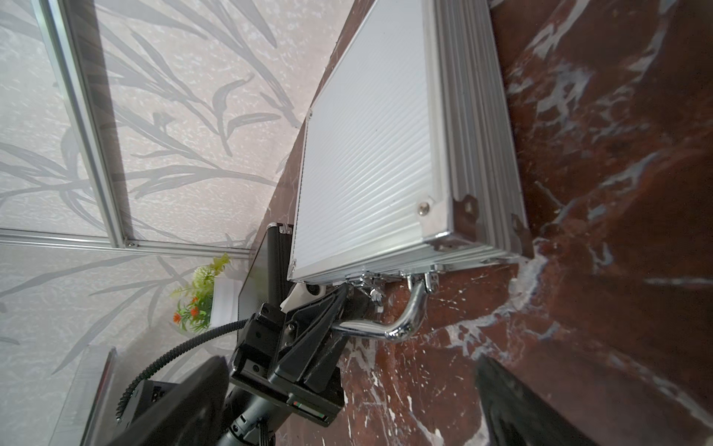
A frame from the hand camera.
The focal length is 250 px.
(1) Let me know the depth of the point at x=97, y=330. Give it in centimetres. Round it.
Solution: Looks like 70 cm.
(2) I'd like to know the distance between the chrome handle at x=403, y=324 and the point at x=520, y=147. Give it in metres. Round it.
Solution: 0.13 m or so.
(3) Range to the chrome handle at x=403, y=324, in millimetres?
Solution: It's roughly 166 mm from the lens.
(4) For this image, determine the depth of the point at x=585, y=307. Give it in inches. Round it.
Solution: About 5 in from the camera.
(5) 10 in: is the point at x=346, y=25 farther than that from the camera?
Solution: yes
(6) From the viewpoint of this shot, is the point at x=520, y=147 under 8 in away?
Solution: yes
